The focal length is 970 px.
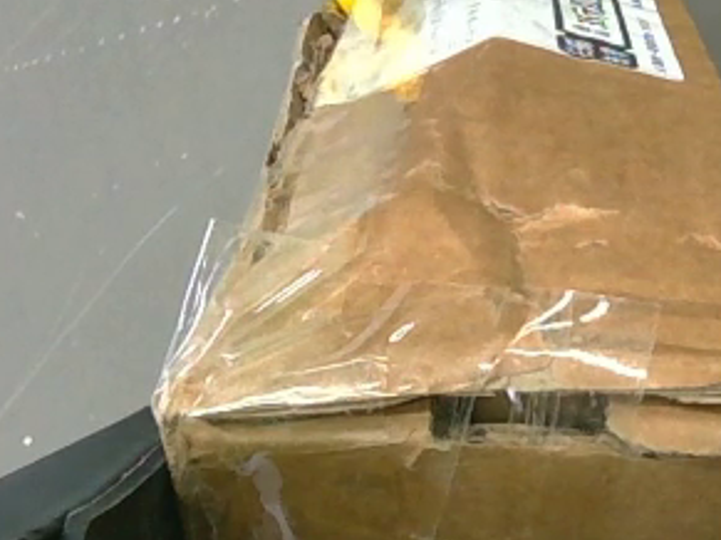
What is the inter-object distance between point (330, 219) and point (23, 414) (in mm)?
435

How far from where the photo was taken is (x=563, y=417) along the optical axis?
0.308 ft

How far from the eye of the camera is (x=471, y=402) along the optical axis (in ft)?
0.31

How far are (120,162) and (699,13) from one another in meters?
0.29

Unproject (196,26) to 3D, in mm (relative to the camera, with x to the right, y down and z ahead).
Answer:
(-72, -110, 447)

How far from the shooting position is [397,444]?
97mm

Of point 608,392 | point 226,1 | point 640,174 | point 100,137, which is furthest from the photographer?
point 100,137

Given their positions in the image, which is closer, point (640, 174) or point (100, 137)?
point (640, 174)

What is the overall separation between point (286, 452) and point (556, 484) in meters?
0.03

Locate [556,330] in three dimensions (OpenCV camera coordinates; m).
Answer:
(0.020, 0.006, 0.098)

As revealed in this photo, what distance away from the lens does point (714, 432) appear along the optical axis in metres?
0.09

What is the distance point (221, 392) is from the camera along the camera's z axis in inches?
3.95

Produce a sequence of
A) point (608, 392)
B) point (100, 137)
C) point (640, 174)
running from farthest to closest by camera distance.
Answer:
point (100, 137) > point (640, 174) > point (608, 392)

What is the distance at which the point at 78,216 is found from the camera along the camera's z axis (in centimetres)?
49.5

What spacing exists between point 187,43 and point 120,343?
0.461 ft

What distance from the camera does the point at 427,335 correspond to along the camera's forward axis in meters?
0.10

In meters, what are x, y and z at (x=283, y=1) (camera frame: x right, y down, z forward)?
(-0.031, -0.113, 0.412)

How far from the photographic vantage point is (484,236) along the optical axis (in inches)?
4.35

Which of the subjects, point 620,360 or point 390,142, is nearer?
point 620,360

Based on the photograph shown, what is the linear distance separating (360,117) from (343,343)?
0.05 metres

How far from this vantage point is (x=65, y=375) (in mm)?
494

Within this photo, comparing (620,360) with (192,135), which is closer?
(620,360)
